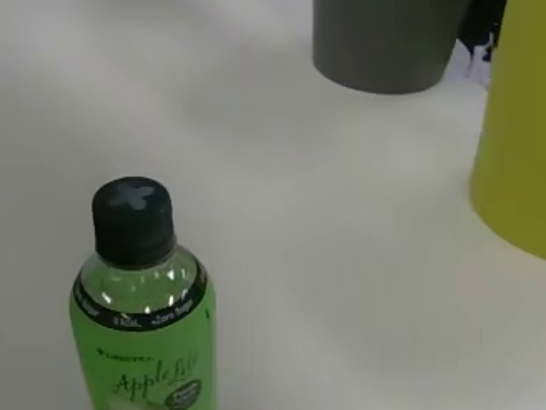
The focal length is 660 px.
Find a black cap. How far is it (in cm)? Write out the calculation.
Position in the image: (130, 222)
Edge pixels: (129, 177), (137, 266)
Apparent span = √((137 - 129)² + (266 - 177)²) = 89 px
Real span ≈ 3.5 cm
Depth = focal length × real span / apparent span = 660 × 3.5 / 89 = 26.0 cm
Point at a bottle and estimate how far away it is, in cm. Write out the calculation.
Position in the image: (143, 325)
Edge pixels: (77, 347), (214, 344)
Apparent span = √((214 - 77)² + (347 - 344)²) = 137 px
Real span ≈ 5.8 cm
Depth = focal length × real span / apparent span = 660 × 5.8 / 137 = 27.9 cm
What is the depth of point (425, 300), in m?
0.494
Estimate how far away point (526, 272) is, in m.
0.516
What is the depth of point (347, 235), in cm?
54.7
